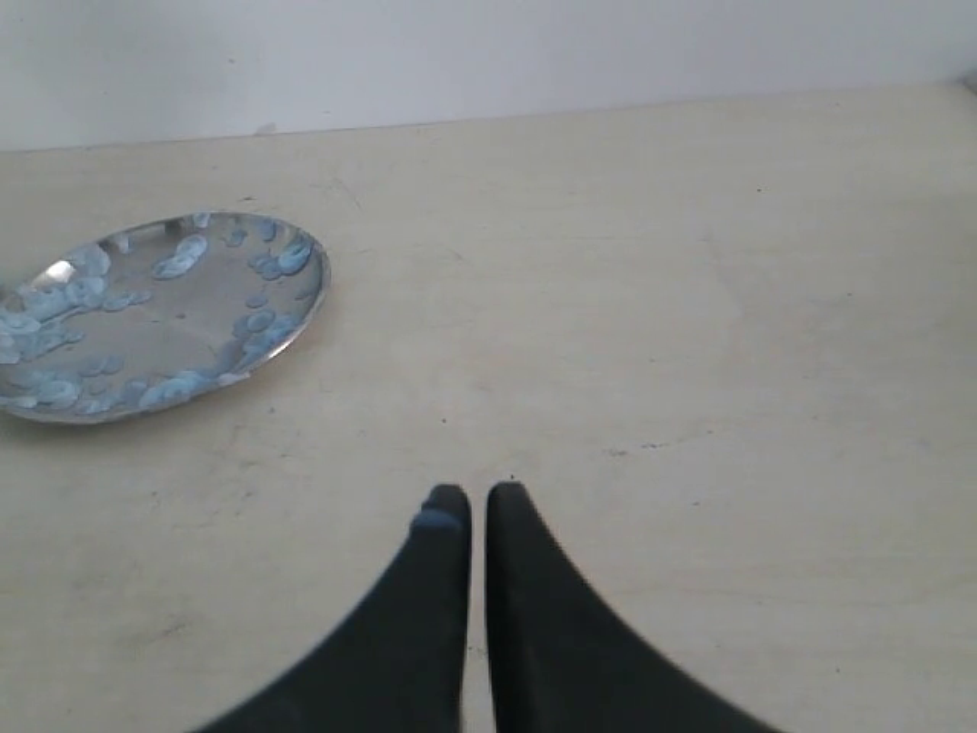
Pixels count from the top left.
> Find the distance between the steel plate at <153, 313> and the camera. Measure in inches. Just the number.
18.5
> So is the steel plate at <153, 313> left of the fingers, or right of them?
left
